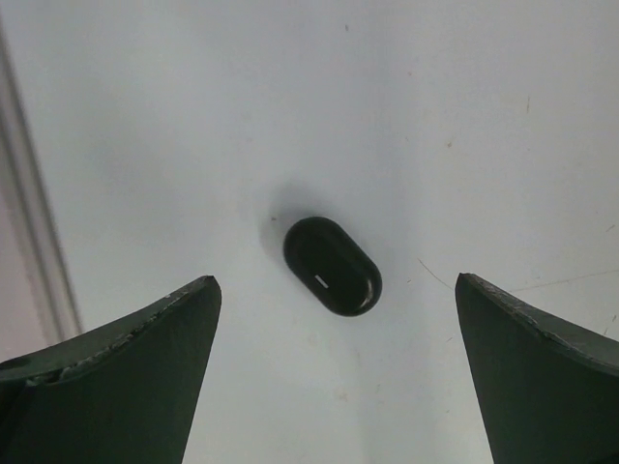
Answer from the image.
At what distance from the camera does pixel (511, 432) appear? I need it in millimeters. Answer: 97mm
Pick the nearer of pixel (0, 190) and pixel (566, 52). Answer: pixel (566, 52)
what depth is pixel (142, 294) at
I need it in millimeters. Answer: 282mm
